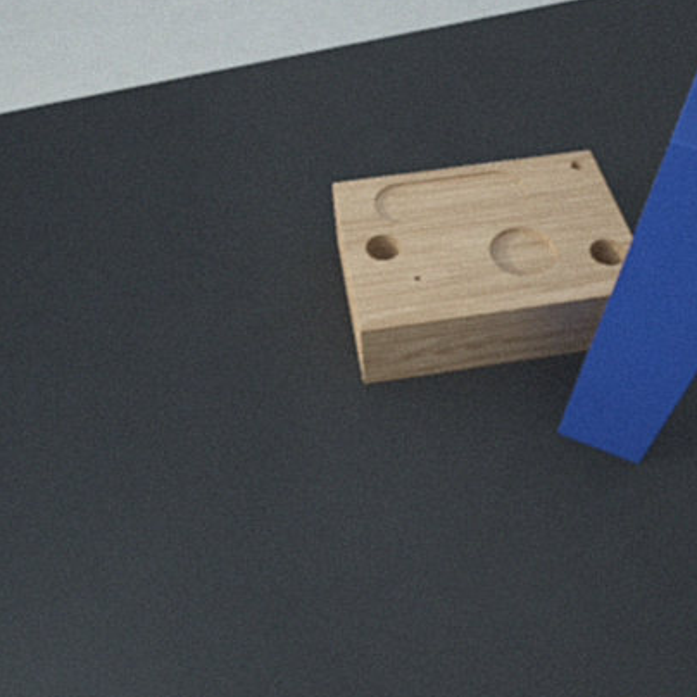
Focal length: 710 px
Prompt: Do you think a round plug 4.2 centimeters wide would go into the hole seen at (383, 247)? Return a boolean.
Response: False

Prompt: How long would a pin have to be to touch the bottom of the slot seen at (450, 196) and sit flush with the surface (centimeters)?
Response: 0.3

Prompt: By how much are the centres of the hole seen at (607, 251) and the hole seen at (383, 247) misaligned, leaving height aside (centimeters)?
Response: 14.4

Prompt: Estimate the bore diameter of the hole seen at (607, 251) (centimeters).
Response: 2.3

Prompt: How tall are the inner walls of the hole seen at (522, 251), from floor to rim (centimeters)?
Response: 0.6

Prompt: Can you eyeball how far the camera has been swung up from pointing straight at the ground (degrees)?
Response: 35

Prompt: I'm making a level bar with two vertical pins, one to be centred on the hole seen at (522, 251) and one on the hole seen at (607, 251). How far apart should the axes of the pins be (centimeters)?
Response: 5.4

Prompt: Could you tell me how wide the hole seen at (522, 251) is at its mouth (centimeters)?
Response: 4.3

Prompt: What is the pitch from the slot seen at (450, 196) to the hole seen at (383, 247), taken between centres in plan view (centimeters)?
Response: 6.6

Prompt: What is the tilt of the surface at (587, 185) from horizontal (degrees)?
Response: 0

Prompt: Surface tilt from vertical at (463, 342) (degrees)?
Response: 0

